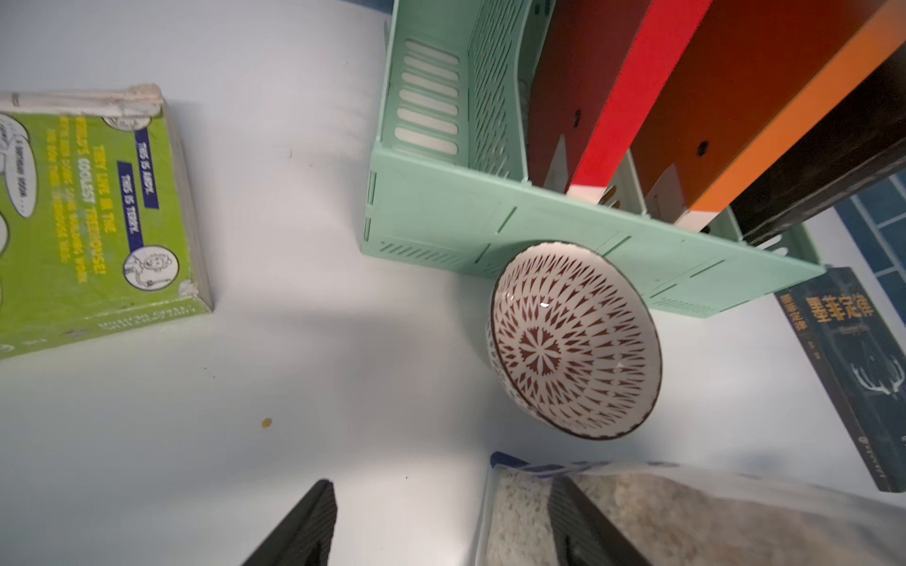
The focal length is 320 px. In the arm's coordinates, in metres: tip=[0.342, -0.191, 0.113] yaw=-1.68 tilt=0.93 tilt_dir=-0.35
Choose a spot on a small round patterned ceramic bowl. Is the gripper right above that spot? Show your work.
Small round patterned ceramic bowl: at (574, 345)
Going straight down, the gripper lands at: (390, 471)
Offset right in the picture ≈ 0.125 m
Offset up in the picture ≈ 0.074 m
Picture right, in the arm's axes = (cos(yaw), sin(yaw)) = (cos(-1.68), sin(-1.68)) = (-0.109, -0.994)
Picture up, in the arm's axes = (-sin(yaw), cos(yaw)) = (0.994, -0.109)
Move = offset right · picture right + offset up · picture up = 0.125 · (-0.109, -0.994) + 0.074 · (0.994, -0.109) = (0.060, -0.132) m
Goal = tip + move = (0.342, -0.191) + (0.060, -0.132) = (0.402, -0.323) m
Length of the move = √(0.060² + (-0.132)²) = 0.145 m
Lined up (within 0.02 m)? 0.145 ≥ 0.02, so no
